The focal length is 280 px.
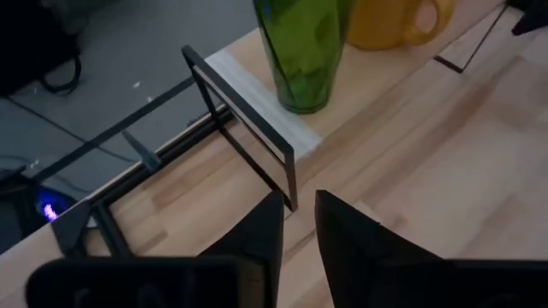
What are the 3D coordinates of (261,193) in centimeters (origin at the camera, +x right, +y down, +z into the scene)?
(-2.2, 5.7, 43.0)

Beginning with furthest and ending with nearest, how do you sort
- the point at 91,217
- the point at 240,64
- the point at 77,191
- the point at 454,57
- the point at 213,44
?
1. the point at 213,44
2. the point at 77,191
3. the point at 454,57
4. the point at 91,217
5. the point at 240,64

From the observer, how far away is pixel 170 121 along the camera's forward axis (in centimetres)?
155.3

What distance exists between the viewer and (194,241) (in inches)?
15.99

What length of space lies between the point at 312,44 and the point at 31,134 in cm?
199.3

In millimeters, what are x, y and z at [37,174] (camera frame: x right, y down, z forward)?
(-1271, 96, 1461)

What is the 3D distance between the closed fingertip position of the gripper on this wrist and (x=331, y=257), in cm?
3.0

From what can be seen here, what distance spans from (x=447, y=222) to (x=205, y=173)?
365mm

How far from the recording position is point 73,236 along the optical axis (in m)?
0.407

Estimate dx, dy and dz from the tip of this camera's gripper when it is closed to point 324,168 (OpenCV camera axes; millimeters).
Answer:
(66, 0, 328)

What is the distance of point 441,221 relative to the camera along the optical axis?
1.254 feet

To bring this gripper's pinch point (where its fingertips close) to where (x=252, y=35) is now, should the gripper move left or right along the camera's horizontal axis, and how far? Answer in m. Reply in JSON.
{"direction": "left", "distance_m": 0.042}

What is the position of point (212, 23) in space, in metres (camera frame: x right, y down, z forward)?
(-0.430, -0.908, 1.877)

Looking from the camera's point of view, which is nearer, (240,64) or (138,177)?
(240,64)

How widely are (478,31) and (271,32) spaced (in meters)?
0.528

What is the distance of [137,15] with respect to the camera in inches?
78.85

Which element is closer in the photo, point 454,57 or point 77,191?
point 454,57

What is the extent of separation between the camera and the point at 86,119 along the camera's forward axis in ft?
5.264

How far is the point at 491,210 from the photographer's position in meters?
0.381

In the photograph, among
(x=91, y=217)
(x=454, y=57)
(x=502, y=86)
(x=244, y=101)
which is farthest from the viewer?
(x=454, y=57)

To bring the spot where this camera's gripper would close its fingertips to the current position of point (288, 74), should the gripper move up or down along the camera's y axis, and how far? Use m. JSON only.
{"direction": "up", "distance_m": 0.095}

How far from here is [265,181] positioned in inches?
17.23

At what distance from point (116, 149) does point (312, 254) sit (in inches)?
56.85

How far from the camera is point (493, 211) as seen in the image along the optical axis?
14.96 inches

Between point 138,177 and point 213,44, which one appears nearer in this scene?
point 138,177

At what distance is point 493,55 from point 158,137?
4.743ft

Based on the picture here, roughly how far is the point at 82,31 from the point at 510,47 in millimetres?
2458
